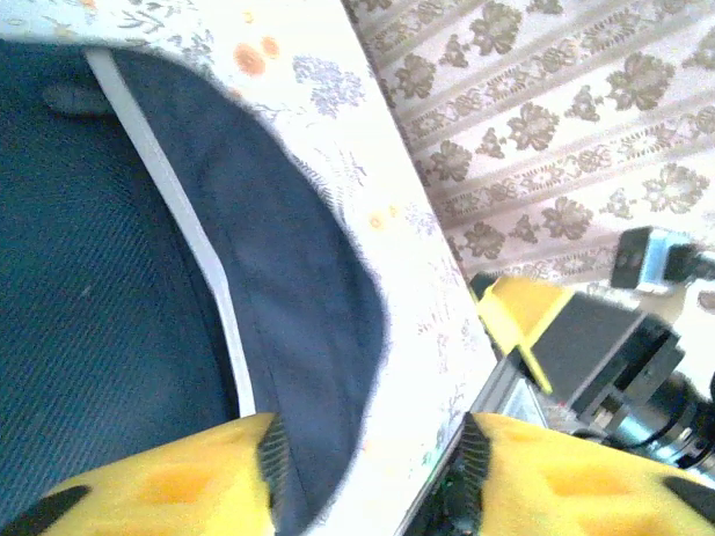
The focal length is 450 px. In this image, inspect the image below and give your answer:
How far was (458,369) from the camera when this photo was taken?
25.62 inches

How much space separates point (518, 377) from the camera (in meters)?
0.774

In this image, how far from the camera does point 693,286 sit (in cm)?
25.0

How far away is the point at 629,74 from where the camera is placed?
0.535 meters

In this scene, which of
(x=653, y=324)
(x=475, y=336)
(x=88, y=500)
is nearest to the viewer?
(x=88, y=500)

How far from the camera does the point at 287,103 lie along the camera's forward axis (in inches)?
20.34

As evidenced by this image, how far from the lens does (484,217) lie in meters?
0.721

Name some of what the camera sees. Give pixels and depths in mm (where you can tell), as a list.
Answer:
- patterned wall (549,130): 612 mm
- student bag (109,292)

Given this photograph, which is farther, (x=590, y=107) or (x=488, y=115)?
(x=488, y=115)

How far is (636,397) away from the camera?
221 millimetres

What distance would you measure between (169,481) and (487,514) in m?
0.056

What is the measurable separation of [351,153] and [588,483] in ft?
1.774

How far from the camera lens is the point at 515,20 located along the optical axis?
581mm

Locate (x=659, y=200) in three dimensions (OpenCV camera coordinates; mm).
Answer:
(392, -87, 572)

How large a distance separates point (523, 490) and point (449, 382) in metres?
0.591

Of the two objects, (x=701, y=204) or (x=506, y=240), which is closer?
(x=701, y=204)

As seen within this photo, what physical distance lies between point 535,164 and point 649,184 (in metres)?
0.146

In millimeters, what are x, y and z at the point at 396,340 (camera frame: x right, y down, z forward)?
(50, 92, 568)
